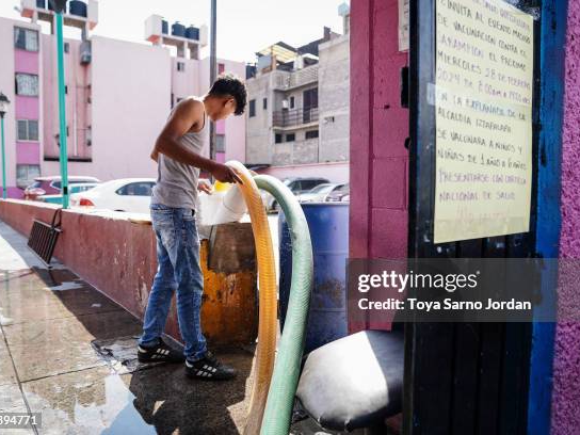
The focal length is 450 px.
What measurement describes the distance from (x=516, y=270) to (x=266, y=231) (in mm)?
1273

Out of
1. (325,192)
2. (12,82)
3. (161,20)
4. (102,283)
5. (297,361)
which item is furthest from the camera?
(161,20)

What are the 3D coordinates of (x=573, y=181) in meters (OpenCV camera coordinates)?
(1.08, -0.14, 1.73)

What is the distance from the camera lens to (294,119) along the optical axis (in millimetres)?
33691

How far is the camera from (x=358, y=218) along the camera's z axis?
259 cm

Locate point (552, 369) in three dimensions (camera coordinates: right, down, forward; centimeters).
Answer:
(101, 58, 173)

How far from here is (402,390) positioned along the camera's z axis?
1.42m

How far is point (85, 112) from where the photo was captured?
2920 cm

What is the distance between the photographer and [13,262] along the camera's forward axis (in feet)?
24.5

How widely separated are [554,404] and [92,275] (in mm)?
5329

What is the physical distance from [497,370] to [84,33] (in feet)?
121

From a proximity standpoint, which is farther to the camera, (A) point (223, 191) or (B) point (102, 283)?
(B) point (102, 283)

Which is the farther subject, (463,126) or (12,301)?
(12,301)

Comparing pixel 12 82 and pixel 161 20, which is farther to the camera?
pixel 161 20

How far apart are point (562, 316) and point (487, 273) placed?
58 centimetres

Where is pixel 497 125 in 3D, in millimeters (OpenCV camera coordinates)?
(629, -280, 1372)

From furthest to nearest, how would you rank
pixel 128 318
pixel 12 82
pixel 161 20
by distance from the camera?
pixel 161 20 > pixel 12 82 > pixel 128 318

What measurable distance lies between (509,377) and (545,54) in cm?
110

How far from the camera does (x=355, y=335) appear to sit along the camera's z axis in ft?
6.09

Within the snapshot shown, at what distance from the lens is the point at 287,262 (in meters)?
3.23

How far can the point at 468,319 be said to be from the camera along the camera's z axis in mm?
1378

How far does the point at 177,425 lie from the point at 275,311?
802mm

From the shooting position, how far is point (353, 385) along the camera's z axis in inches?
57.1
